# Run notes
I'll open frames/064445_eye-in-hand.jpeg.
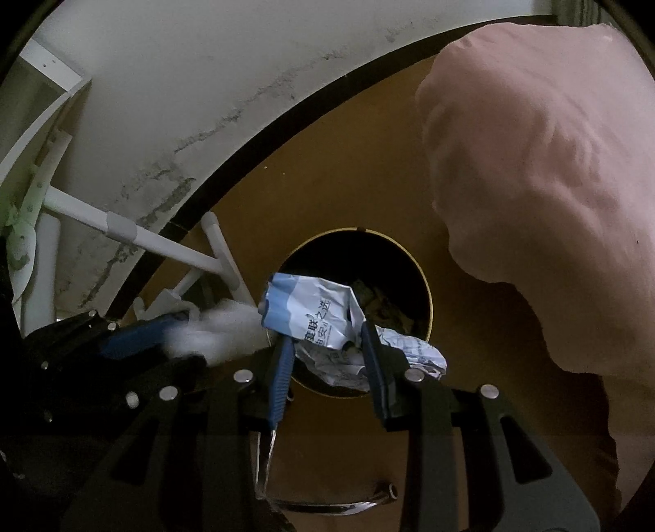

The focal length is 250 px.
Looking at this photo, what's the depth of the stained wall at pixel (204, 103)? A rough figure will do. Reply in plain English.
The camera is separated from the stained wall at pixel (204, 103) by 505 millimetres.

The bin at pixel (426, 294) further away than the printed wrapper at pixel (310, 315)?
Yep

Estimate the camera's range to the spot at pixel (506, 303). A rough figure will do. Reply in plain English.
Measured from the camera, the spot at pixel (506, 303) is 424 millimetres away.

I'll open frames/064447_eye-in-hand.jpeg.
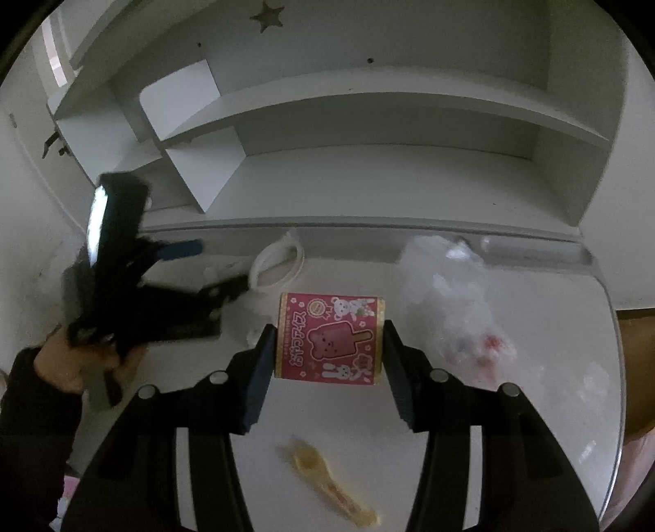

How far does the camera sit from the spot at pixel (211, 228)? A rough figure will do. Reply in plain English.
In this image, the depth of the spot at pixel (211, 228) is roughly 265 millimetres.

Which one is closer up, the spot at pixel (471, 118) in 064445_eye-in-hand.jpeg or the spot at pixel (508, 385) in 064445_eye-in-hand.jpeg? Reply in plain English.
In the comparison between the spot at pixel (471, 118) in 064445_eye-in-hand.jpeg and the spot at pixel (508, 385) in 064445_eye-in-hand.jpeg, the closer to the camera is the spot at pixel (471, 118) in 064445_eye-in-hand.jpeg.

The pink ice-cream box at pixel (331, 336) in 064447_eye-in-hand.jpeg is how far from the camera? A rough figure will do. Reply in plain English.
The scene depth at the pink ice-cream box at pixel (331, 336) in 064447_eye-in-hand.jpeg is 106 millimetres.

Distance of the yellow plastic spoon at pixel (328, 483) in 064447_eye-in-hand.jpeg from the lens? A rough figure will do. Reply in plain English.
The range from the camera to the yellow plastic spoon at pixel (328, 483) in 064447_eye-in-hand.jpeg is 111 millimetres.

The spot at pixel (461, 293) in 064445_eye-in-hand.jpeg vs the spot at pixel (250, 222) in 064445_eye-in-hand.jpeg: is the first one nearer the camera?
Yep

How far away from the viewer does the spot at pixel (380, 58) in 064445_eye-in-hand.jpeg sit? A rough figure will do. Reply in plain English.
From where the picture was taken, the spot at pixel (380, 58) in 064445_eye-in-hand.jpeg is about 641 millimetres away.

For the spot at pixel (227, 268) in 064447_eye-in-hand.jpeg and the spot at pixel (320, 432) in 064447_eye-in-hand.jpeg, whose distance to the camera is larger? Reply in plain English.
Of the spot at pixel (227, 268) in 064447_eye-in-hand.jpeg and the spot at pixel (320, 432) in 064447_eye-in-hand.jpeg, the more distant from the viewpoint is the spot at pixel (227, 268) in 064447_eye-in-hand.jpeg.

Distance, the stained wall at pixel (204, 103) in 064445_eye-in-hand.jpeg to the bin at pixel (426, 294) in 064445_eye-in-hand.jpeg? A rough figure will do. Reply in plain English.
The distance separating the stained wall at pixel (204, 103) in 064445_eye-in-hand.jpeg and the bin at pixel (426, 294) in 064445_eye-in-hand.jpeg is roughly 691 millimetres.

